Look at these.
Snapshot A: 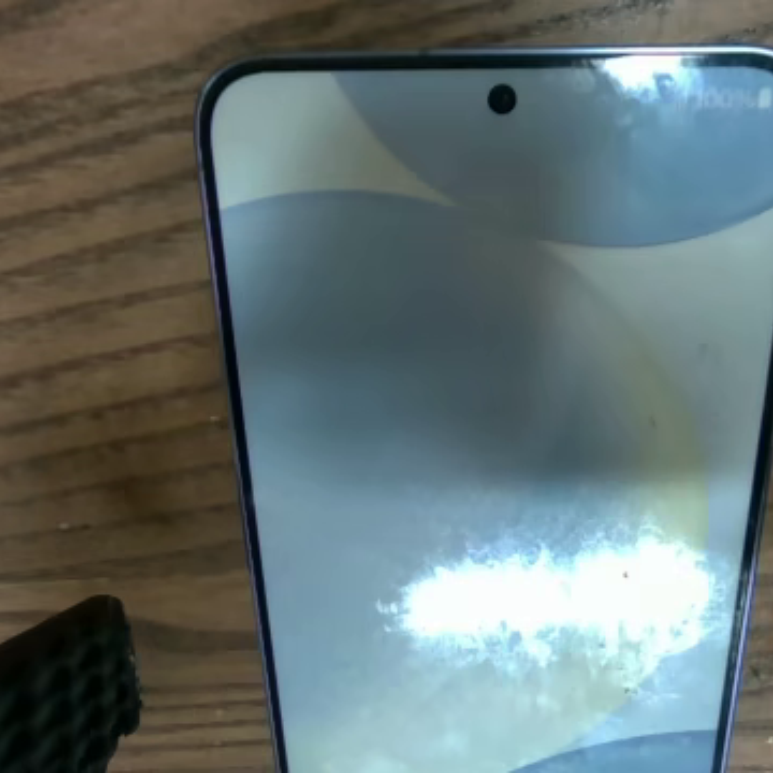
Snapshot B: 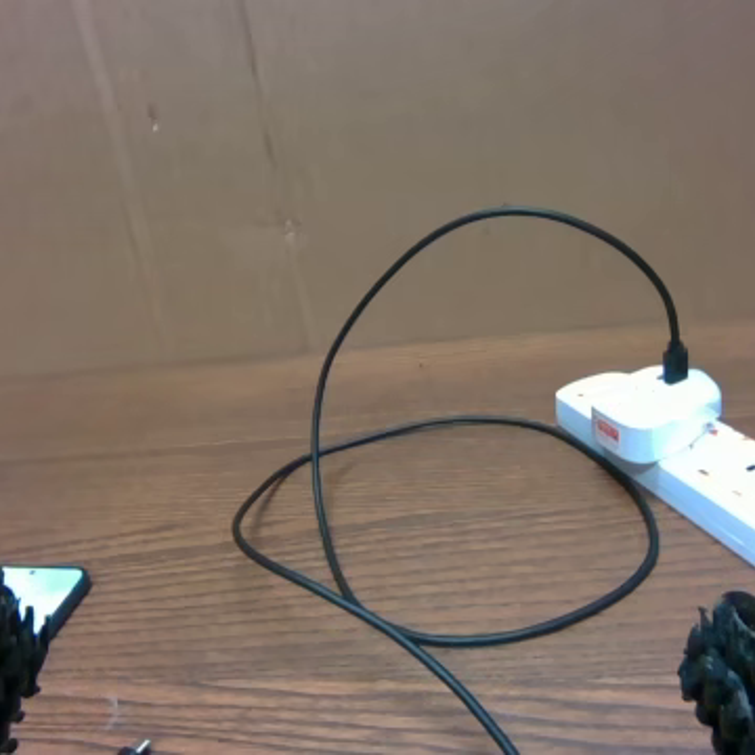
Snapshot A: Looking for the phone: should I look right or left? right
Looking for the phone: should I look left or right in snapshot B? left
